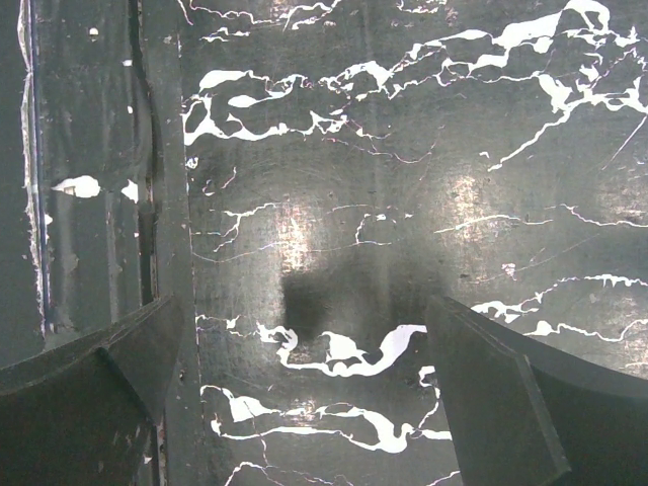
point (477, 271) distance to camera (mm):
215
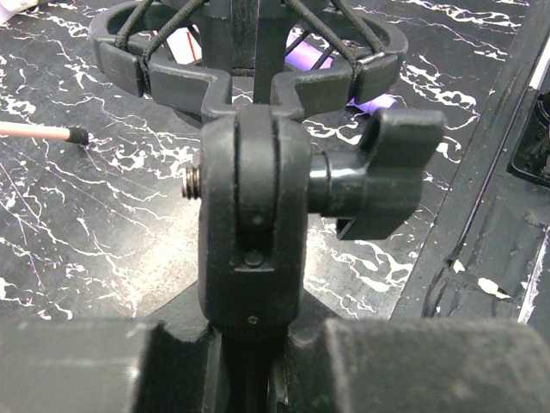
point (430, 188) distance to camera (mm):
393
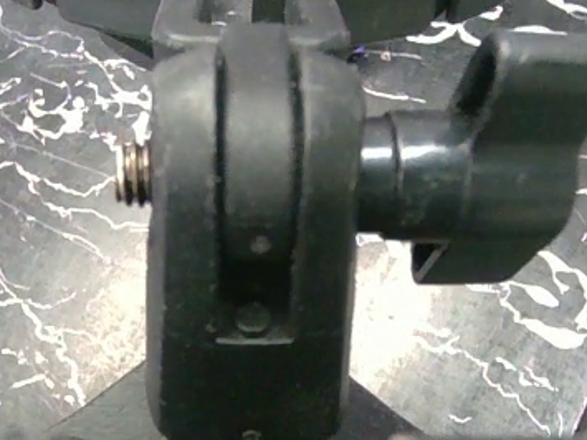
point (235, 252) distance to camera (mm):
60
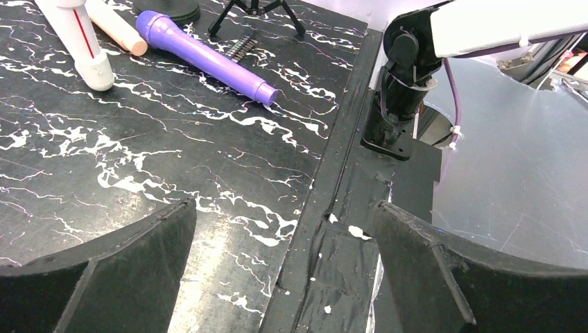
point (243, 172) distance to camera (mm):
352
